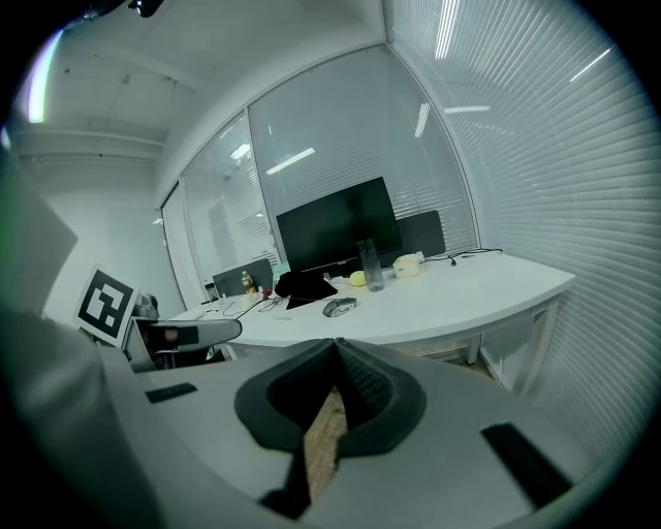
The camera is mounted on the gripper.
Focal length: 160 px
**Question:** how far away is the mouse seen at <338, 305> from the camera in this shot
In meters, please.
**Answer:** 0.471m

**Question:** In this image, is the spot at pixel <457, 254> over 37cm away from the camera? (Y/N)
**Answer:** Y

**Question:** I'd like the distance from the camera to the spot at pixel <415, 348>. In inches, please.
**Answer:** 11.7in

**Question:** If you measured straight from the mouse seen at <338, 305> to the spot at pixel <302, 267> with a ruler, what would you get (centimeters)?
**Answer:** 44.0cm

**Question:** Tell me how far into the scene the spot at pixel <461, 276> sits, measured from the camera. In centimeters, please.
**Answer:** 45.1cm

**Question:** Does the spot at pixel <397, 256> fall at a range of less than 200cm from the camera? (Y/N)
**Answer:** Y

